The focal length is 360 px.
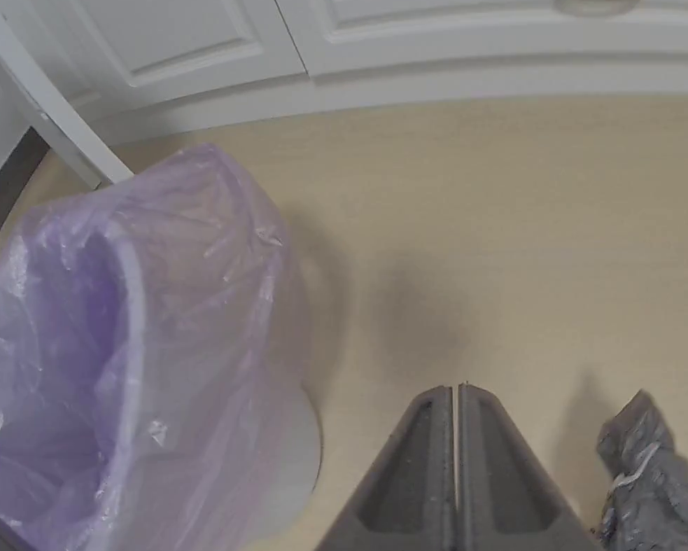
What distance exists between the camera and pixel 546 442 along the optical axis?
0.269m

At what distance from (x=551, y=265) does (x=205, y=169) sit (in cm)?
32.1

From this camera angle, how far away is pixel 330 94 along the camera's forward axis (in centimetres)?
52.0

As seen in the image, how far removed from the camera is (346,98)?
520 mm

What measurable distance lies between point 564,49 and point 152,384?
0.510 meters

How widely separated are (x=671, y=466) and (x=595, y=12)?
458mm

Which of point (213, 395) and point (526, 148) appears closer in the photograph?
point (213, 395)

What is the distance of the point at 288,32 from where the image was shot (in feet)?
1.398

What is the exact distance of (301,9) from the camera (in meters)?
0.389

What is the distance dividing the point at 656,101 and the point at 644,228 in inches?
9.13

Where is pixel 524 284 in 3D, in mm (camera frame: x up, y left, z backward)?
(-14, -177, -333)

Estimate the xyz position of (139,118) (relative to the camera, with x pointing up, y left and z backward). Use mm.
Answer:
(289, 428, -672)

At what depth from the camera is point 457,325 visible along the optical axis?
1.133 feet

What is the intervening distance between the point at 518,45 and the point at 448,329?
354mm

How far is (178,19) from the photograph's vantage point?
436mm

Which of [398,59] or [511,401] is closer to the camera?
[511,401]

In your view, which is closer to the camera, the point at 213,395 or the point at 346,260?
the point at 213,395

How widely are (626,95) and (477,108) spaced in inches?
8.95

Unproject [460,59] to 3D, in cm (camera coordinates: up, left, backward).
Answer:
(28.4, -14.3, -40.5)

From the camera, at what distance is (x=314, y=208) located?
477mm

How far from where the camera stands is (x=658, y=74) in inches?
12.54
